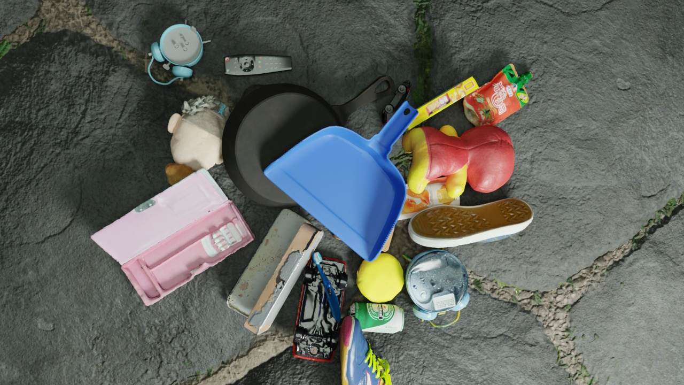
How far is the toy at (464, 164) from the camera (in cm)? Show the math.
Opposite edges: (403, 149), (513, 149)
Real span: about 20.2 cm
Span in the image = 513 - 403 = 110 px
Focal length: about 490 px
Distance = focal length * real span / span in the image = 490 * 20.2 / 110 = 90.0 cm
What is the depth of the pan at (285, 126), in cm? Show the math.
Opposite edges: (383, 75), (270, 206)
Real span: about 31.3 cm
Span in the image = sqrt((383 - 270)^2 + (206 - 75)^2) = 173 px
Distance = focal length * real span / span in the image = 490 * 31.3 / 173 = 88.7 cm
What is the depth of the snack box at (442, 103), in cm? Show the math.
Opposite edges: (407, 127), (478, 84)
Real span: about 15.4 cm
Span in the image = sqrt((478 - 407)^2 + (127 - 84)^2) = 83 px
Distance = focal length * real span / span in the image = 490 * 15.4 / 83 = 90.9 cm
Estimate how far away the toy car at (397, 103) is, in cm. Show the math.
Opposite edges: (409, 81), (382, 122)
Real span: about 9.3 cm
Span in the image = sqrt((409 - 382)^2 + (122 - 81)^2) = 49 px
Distance = focal length * real span / span in the image = 490 * 9.3 / 49 = 93.0 cm
